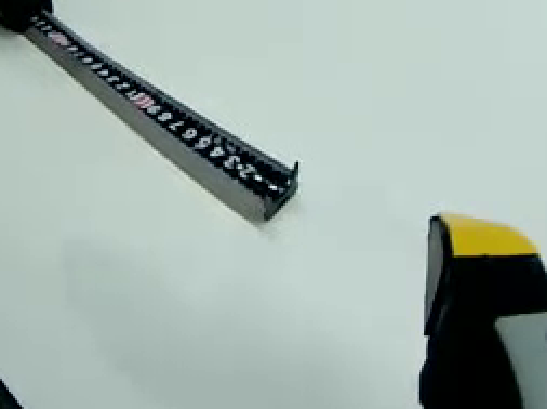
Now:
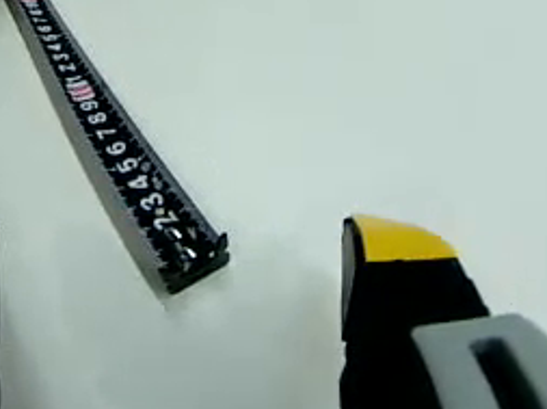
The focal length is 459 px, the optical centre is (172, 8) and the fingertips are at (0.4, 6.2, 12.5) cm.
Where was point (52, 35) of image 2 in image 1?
[96, 64]
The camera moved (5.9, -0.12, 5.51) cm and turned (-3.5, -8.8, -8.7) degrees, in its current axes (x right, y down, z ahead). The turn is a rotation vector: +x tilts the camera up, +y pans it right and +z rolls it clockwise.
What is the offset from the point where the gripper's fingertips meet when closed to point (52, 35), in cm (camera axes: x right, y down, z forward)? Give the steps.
Same point in image 1: (96, 64)
Lens distortion: small
Without the rotation = (96, 64) rotated by (3.5, 8.8, 8.7) degrees = (162, 29)
Disparity in x = 162 - 52 = 110 px
Pixels from centre = 162 - 172 = -10 px
Depth = (focal length * move right - pixels from centre * move ahead) / disparity = (459 * 5.9 - (-10) * 5.51) / 110 = (2708.1 - (-55.1)) / 110 = 2763.2 / 110 = 25.1 cm
Right of the camera: about -6.8 cm
Down from the camera: about 1.5 cm
Offset = (right, down, depth) - fingertips = (-6.8, 1.5, 25.1) - (0.4, 6.2, 12.5) = (-7.2, -4.7, 12.6) cm
Between the fingers? no
